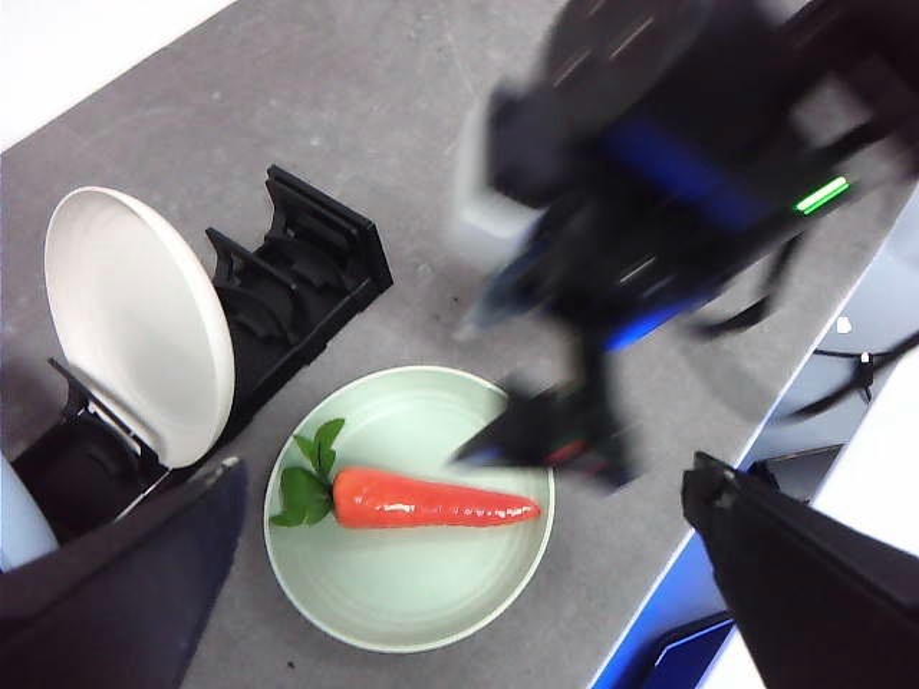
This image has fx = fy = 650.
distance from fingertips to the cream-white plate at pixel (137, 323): 42.9 cm
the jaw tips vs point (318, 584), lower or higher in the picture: higher
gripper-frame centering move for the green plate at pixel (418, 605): left 3.4 cm, down 23.8 cm
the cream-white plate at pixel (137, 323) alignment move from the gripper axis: left 24.5 cm, down 8.2 cm
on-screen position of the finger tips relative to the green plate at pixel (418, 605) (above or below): above
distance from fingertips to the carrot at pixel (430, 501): 31.6 cm
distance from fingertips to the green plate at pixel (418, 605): 33.1 cm
